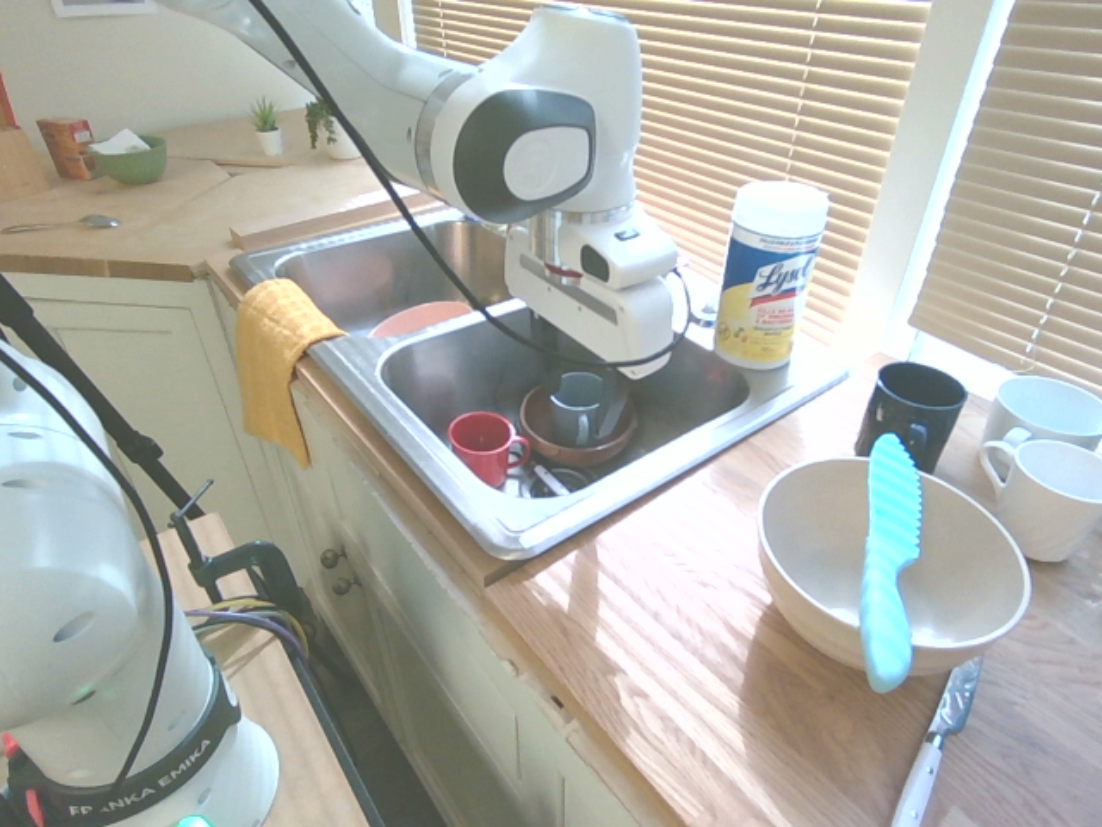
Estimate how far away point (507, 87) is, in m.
0.413
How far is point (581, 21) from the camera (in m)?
0.433
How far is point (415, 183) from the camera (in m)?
0.479
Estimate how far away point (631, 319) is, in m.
0.510
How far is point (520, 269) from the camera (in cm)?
63.2
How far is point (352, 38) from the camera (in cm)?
44.1
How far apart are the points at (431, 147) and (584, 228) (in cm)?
13.2
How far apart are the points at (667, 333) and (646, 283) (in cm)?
4.4
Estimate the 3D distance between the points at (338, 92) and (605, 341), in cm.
26.7
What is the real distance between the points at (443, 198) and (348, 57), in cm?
10.8
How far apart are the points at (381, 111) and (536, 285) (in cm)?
20.4
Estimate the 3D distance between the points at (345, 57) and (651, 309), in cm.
27.2
